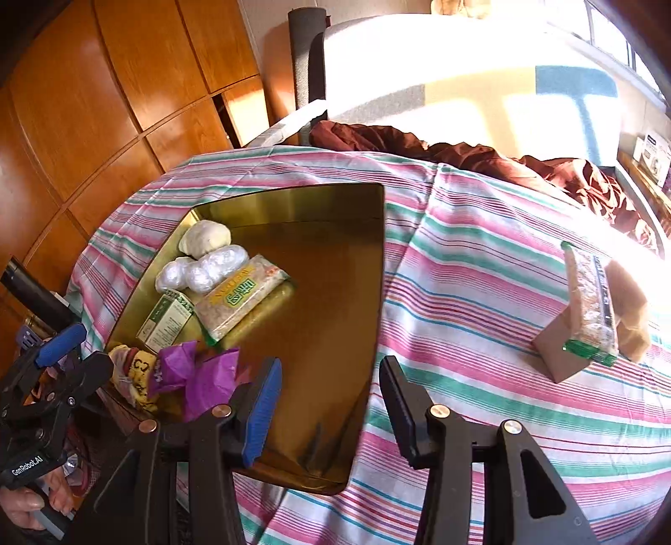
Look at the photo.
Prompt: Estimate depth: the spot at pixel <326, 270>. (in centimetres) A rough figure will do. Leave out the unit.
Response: 26

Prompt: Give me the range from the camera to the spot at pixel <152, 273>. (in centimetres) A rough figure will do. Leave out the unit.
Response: 27

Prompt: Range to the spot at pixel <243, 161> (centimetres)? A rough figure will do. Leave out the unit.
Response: 50

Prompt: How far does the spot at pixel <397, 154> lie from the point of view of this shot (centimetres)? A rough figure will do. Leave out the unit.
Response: 43

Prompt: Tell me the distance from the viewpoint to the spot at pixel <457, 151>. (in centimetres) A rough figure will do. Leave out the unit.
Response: 34

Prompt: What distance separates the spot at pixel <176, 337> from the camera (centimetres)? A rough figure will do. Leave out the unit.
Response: 25

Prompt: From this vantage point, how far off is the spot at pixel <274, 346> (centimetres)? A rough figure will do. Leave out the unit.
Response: 22

